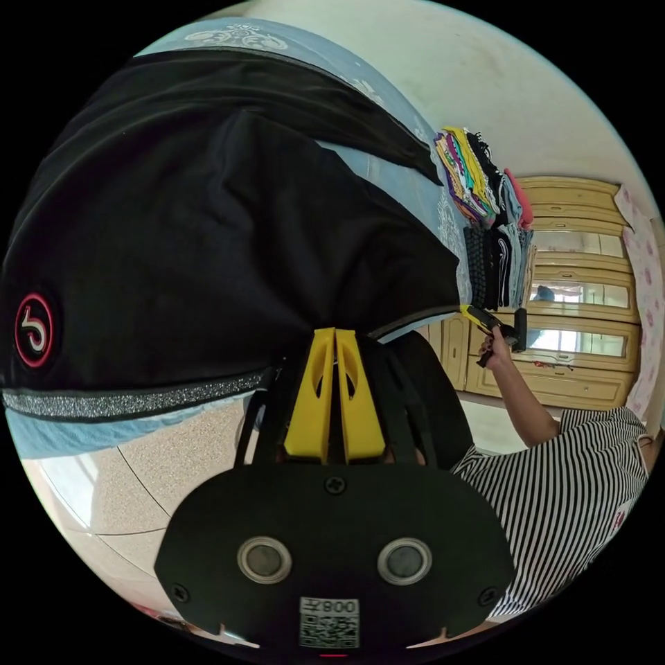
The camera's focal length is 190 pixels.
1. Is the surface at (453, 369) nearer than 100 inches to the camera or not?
Yes
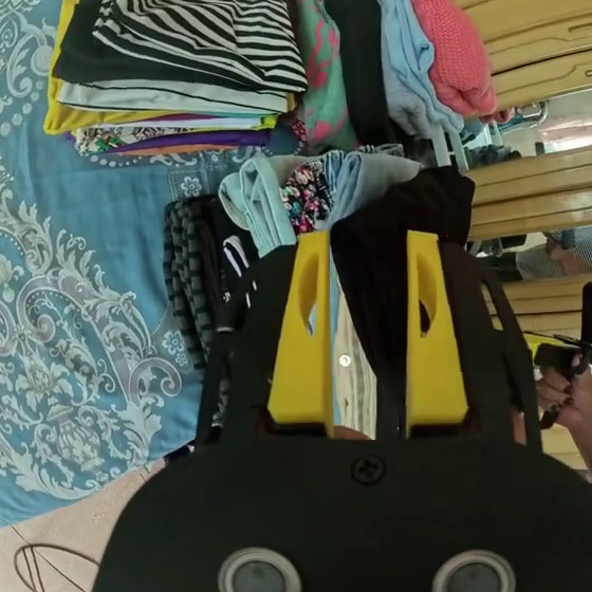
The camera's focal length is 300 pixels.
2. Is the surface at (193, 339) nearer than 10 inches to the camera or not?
No
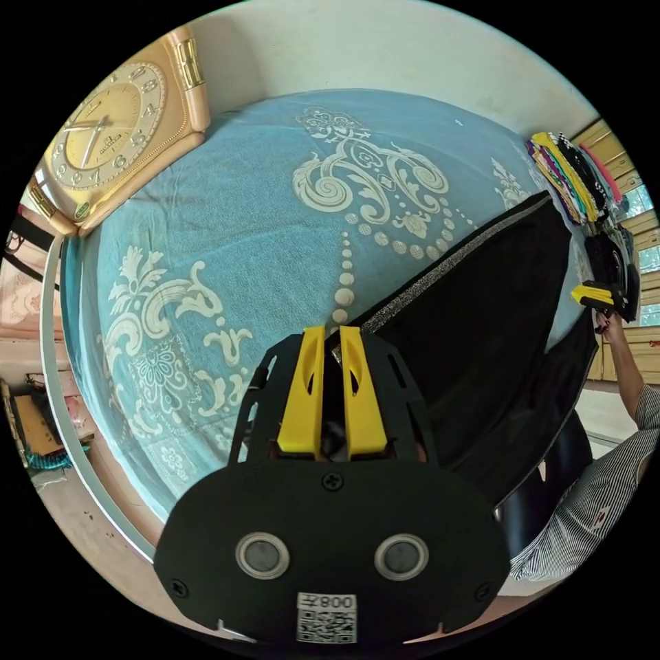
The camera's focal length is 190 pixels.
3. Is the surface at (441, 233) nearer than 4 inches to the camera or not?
No
